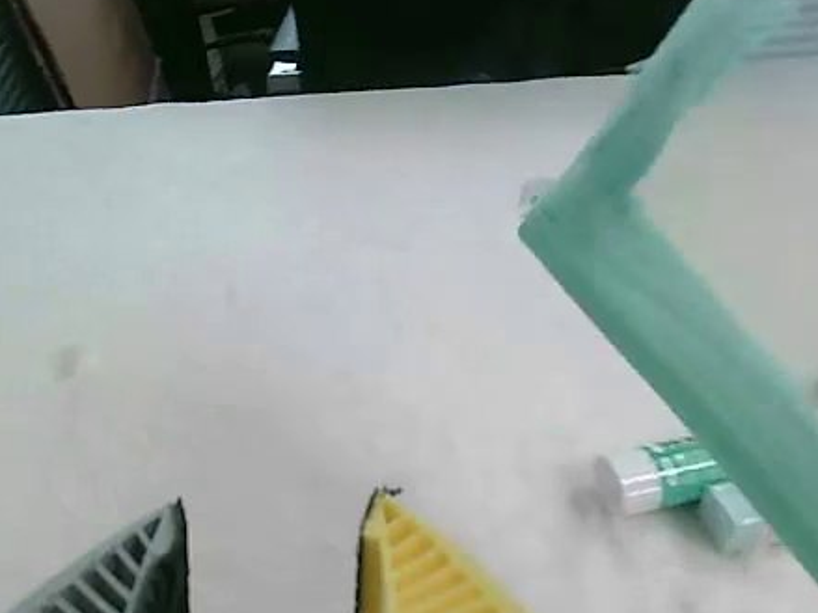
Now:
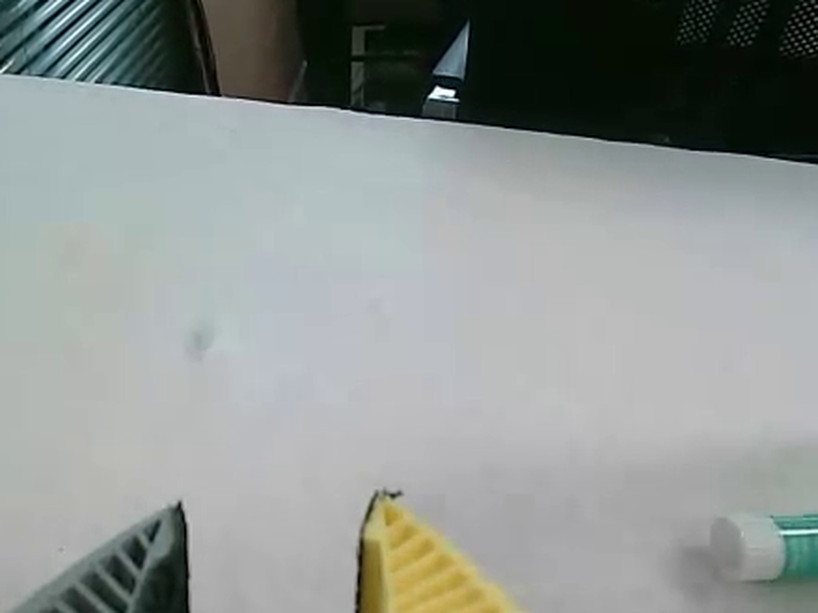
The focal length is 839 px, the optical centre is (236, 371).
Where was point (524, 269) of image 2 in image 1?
[372, 226]
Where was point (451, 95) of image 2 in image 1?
[293, 69]
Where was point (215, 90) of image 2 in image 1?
[68, 104]
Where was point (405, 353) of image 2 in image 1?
[270, 328]
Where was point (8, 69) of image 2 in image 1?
out of view
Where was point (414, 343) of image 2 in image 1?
[278, 318]
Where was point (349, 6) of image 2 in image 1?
out of view
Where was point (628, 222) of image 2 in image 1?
[462, 163]
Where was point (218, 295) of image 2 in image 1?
[81, 307]
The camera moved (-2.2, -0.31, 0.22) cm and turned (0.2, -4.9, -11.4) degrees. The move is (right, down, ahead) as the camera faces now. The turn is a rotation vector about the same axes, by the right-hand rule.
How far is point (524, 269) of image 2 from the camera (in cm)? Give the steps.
Same point in image 1: (372, 226)
Lens distortion: small
Corrected for the turn = (372, 226) rotated by (-0.2, 4.9, 11.4) degrees = (473, 264)
Parallax in x = 473 - 524 = -51 px
Pixels from centre = 473 - 236 = 237 px
Depth = (focal length × move right - pixels from centre × move ahead) / parallax = (839 × (-2.2) - 237 × 0.22) / (-51) = (-1845.8 - 52.14) / (-51) = -1897.94 / (-51) = 37.2 cm
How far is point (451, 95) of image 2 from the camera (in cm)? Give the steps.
Same point in image 1: (293, 69)
Lens distortion: small
Corrected for the turn = (293, 69) rotated by (-0.2, 4.9, 11.4) degrees = (424, 93)
Parallax in x = 424 - 451 = -27 px
Pixels from centre = 424 - 236 = 188 px
Depth = (focal length × move right - pixels from centre × move ahead) / parallax = (839 × (-2.2) - 188 × 0.22) / (-27) = (-1845.8 - 41.36) / (-27) = -1887.16 / (-27) = 69.9 cm
